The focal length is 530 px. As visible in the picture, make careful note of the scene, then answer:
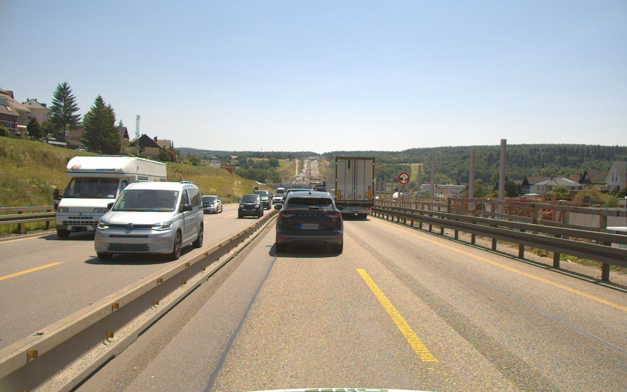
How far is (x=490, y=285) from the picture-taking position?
9169 mm

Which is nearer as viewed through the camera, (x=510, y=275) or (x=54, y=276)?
(x=54, y=276)

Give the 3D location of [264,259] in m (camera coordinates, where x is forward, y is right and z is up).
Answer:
(12.48, -1.29, -1.50)

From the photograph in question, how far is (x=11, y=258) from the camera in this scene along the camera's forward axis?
12.2m

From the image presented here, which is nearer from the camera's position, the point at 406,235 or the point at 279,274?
the point at 279,274

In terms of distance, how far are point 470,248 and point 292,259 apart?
20.5ft

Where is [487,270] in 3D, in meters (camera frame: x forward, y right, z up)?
(11.19, 3.59, -1.57)

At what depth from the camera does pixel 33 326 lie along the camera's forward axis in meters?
5.99

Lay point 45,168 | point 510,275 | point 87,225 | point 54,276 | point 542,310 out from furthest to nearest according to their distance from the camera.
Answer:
point 45,168, point 87,225, point 510,275, point 54,276, point 542,310

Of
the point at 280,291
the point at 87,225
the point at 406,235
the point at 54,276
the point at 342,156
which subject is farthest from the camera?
the point at 342,156

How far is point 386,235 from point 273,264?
10.2 m

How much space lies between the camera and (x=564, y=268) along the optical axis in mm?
11769

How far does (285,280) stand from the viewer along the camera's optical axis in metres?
9.43

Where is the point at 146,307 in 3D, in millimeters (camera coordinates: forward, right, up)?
(6044, -1975, -1248)

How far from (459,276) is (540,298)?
84.2 inches

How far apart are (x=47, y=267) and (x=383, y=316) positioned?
7546 mm

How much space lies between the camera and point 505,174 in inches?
1087

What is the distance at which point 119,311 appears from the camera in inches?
197

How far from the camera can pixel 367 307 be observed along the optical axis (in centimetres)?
719

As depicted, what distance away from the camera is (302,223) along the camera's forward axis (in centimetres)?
1311

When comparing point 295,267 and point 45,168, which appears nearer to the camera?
point 295,267

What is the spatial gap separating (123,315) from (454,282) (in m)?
6.11

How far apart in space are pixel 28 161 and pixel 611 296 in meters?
78.0
